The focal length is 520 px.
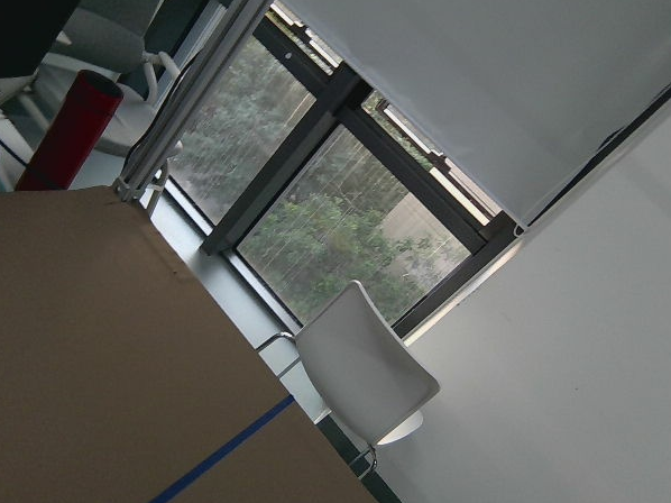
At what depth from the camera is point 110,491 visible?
0.445 m

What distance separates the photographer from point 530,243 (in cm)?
159.6

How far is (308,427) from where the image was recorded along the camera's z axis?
26.15 inches

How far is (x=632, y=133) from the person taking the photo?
1597 mm

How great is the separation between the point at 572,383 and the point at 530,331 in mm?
193

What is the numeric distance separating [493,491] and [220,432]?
1.462m

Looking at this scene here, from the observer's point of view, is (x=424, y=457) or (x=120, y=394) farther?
(x=424, y=457)

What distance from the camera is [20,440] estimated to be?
421mm

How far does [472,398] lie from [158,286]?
1347 millimetres

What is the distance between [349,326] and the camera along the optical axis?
135.2 cm

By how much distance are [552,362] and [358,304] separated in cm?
70.1

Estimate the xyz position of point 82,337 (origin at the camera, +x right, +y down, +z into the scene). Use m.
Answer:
(-0.257, 0.087, 0.524)

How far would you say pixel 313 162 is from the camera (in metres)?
2.271

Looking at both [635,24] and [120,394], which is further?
[635,24]

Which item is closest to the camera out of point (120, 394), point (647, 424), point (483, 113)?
point (120, 394)

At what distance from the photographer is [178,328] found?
623 mm

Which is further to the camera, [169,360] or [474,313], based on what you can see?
[474,313]

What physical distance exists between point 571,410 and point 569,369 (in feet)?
0.415

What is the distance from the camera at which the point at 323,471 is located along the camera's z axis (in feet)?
2.078

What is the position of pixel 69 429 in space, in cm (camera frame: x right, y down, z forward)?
(-23.5, 15.7, 45.4)

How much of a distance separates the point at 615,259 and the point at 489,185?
487 millimetres

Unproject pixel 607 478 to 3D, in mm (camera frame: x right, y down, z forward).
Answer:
(820, 685, 1579)

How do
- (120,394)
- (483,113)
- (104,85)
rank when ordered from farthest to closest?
(483,113)
(104,85)
(120,394)
